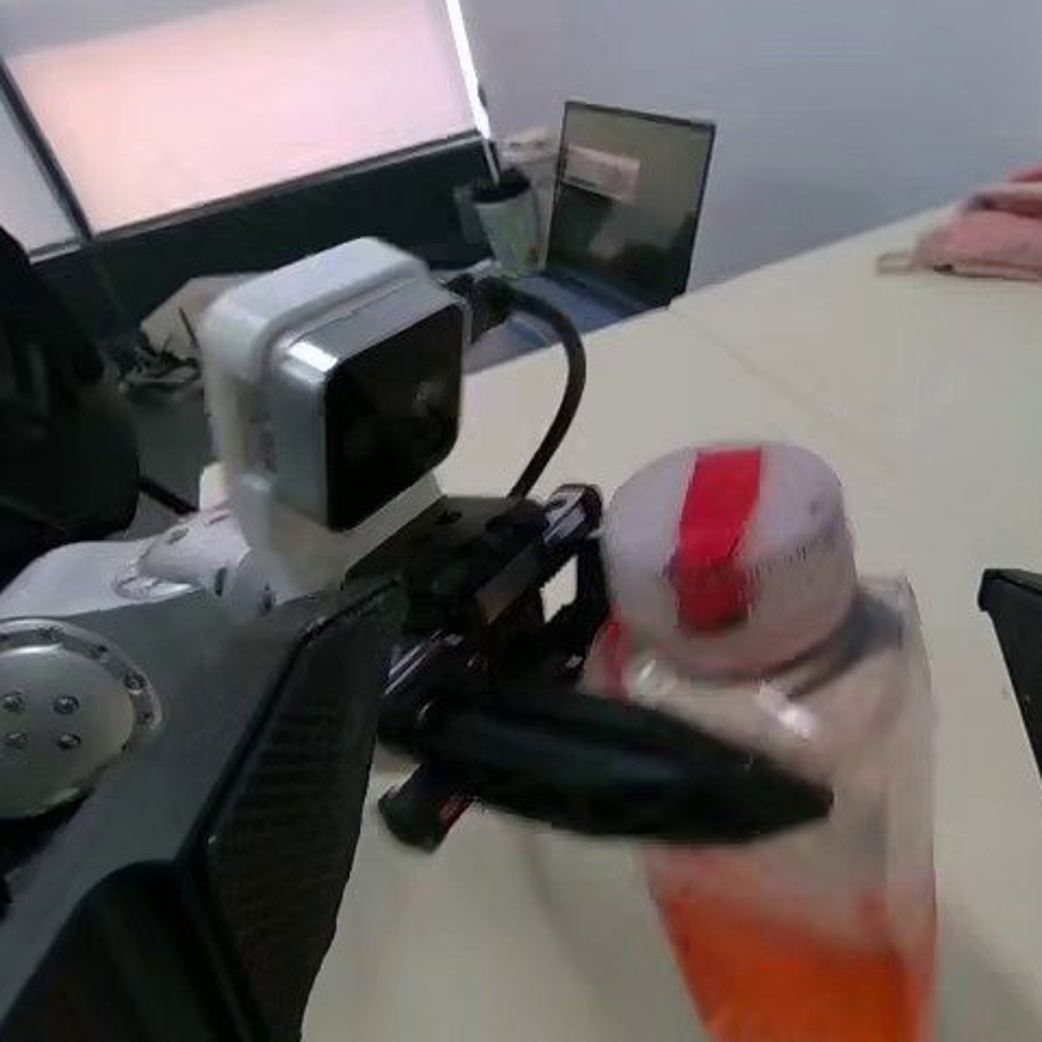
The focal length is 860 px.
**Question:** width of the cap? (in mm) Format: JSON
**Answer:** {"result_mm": 36}

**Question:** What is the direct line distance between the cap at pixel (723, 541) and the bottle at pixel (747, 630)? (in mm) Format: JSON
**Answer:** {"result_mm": 14}

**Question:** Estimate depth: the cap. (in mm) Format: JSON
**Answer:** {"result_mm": 117}

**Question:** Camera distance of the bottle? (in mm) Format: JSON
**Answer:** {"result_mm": 121}

